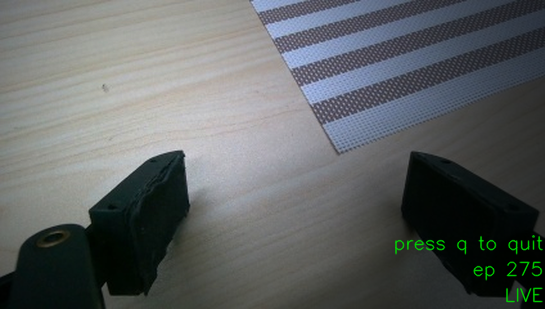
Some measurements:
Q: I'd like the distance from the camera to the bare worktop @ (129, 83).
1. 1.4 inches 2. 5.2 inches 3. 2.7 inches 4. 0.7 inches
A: 2
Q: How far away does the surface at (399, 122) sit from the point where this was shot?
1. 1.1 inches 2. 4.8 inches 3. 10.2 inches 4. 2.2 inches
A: 2
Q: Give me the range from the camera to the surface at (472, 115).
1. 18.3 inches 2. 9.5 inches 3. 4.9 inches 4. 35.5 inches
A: 3
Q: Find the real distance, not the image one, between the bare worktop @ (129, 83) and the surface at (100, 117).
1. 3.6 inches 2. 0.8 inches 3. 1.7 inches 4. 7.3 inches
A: 2
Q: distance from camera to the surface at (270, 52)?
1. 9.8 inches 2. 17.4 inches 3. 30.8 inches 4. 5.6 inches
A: 4
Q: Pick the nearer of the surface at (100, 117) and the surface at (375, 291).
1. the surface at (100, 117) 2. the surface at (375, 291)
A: 2
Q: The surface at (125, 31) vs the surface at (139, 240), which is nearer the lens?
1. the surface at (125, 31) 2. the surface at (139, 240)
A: 2
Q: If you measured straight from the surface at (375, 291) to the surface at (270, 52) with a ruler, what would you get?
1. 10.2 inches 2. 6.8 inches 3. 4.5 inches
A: 3
